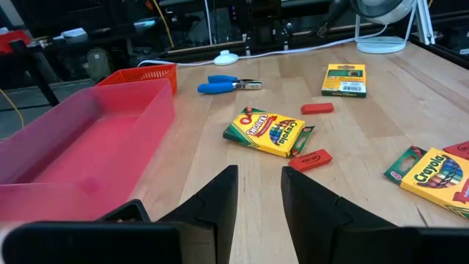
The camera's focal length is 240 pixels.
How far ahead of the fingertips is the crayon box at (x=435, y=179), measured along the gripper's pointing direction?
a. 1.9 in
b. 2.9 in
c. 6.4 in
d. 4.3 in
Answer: d
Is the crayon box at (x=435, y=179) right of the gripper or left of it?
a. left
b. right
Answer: b
